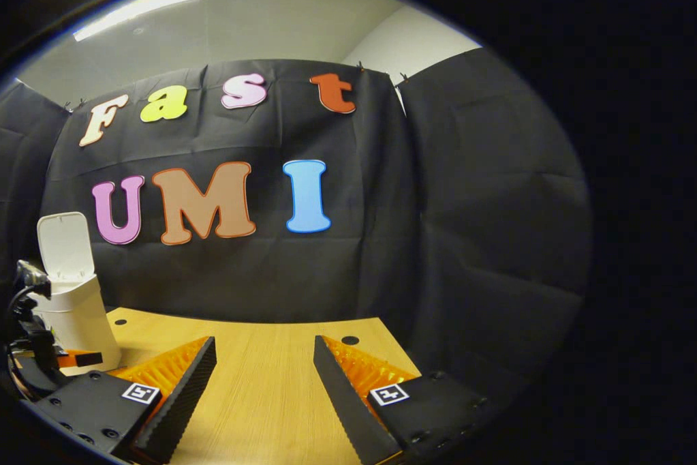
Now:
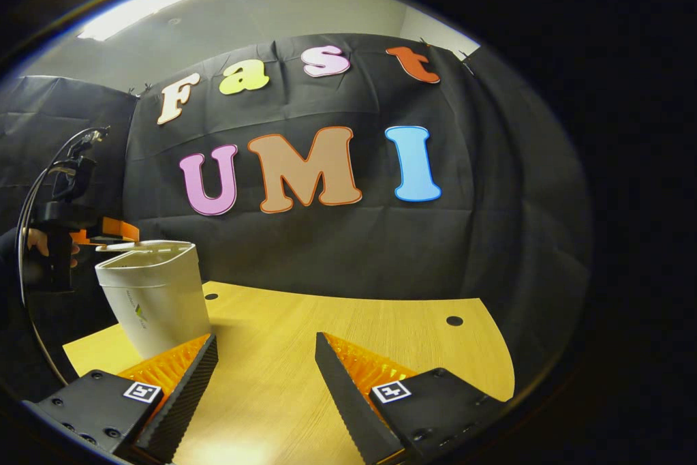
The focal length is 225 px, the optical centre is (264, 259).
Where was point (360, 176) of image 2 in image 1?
[255, 210]
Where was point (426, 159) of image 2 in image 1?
[319, 193]
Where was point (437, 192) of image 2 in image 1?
[326, 223]
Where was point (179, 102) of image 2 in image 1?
[102, 125]
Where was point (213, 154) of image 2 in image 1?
[122, 184]
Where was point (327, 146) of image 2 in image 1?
[225, 181]
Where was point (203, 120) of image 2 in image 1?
[119, 147]
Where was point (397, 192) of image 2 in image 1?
[288, 224]
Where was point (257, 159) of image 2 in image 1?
[159, 193]
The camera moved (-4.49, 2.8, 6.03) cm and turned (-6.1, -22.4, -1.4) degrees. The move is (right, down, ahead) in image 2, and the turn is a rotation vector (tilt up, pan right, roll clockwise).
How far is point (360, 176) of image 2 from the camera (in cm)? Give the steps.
In image 1: (255, 210)
Lens distortion: too large to triangulate
Depth ≈ 59.0 cm
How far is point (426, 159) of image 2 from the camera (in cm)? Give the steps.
In image 1: (319, 193)
Lens distortion: too large to triangulate
Depth ≈ 48.0 cm
